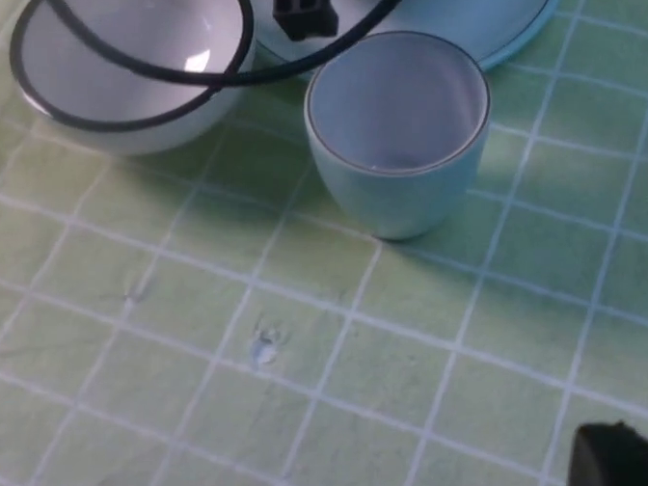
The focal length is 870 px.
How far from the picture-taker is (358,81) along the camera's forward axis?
14.66 inches

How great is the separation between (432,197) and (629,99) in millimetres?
143

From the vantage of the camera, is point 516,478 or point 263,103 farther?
point 263,103

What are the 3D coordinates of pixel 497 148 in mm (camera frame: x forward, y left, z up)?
(424, -84, 46)

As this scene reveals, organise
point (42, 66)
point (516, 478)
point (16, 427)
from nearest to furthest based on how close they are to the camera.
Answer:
point (516, 478) → point (16, 427) → point (42, 66)

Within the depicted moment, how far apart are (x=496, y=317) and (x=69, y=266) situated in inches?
7.82

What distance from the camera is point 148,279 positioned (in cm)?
40.7

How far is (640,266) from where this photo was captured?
1.264 ft

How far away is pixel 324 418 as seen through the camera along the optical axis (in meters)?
0.365

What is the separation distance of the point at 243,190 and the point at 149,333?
0.273ft

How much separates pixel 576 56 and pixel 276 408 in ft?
0.772

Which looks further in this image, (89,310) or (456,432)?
(89,310)

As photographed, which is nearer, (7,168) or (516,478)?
(516,478)

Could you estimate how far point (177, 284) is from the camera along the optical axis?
40.4 cm

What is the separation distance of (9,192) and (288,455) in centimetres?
19.8

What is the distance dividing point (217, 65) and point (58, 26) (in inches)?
3.27

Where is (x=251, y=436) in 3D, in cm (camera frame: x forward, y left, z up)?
(36.5, 3.0, -8.1)

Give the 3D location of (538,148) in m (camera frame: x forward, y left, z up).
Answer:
(0.421, -0.103, 0.045)

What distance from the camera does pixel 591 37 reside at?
45.2 centimetres

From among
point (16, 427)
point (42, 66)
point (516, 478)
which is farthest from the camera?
point (42, 66)

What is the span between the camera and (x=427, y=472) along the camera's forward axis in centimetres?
35.0

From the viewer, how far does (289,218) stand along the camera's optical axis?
1.363 ft

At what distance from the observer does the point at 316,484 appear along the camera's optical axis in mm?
352
